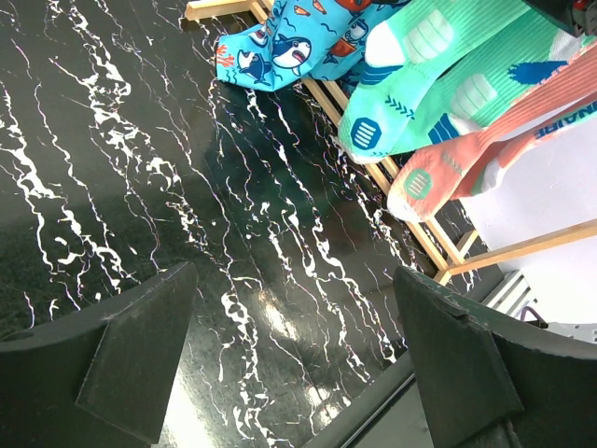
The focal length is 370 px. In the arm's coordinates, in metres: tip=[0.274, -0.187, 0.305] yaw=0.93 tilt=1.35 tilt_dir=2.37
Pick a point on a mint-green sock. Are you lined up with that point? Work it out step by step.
Mint-green sock: at (411, 47)
Going straight down, the gripper lands at: (153, 349)
Error right in the picture ≈ 0.184 m
Error up in the picture ≈ 0.325 m
Picture right, in the arm's axes = (cos(yaw), sin(yaw)) = (cos(0.93), sin(0.93)) = (0.598, 0.802)
Picture up, in the arm's axes = (-sin(yaw), cos(yaw)) = (-0.802, 0.598)
Move = error right * picture right + error up * picture up = 0.184 * (0.598, 0.802) + 0.325 * (-0.802, 0.598) = (-0.151, 0.342) m
New position = tip + move = (0.274, -0.187) + (-0.151, 0.342) = (0.123, 0.155) m
Distance to move = sqrt((-0.151)^2 + 0.342^2) = 0.374 m
Lined up (within 0.02 m)? 0.374 >= 0.02, so no
